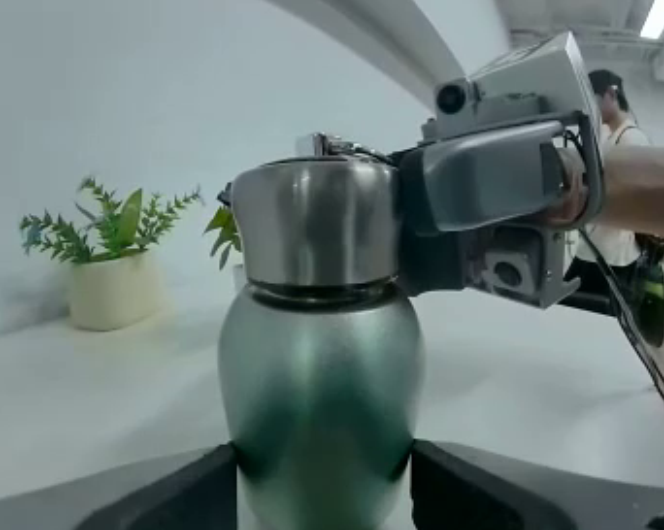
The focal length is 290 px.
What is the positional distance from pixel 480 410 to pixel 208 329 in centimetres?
26.5

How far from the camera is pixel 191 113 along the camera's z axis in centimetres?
44.3

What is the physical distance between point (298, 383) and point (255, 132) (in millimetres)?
587

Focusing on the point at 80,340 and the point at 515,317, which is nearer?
the point at 80,340

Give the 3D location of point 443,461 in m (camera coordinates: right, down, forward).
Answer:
(0.032, 0.053, 0.067)

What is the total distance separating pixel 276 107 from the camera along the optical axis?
585 mm

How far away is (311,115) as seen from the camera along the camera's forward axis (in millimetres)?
670

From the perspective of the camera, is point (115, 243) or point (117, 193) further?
point (117, 193)

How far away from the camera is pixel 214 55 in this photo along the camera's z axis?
1.486ft

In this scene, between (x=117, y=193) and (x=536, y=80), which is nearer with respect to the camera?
(x=536, y=80)

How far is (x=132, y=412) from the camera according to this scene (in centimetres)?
15.9

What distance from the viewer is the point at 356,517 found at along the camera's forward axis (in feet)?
0.25

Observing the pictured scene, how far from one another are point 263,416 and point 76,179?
44.4cm

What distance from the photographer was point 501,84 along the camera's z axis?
0.14 metres

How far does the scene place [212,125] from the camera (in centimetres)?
47.8

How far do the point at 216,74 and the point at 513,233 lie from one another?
1.772ft

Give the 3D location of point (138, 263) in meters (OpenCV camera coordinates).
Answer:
(-0.227, -0.007, 0.309)

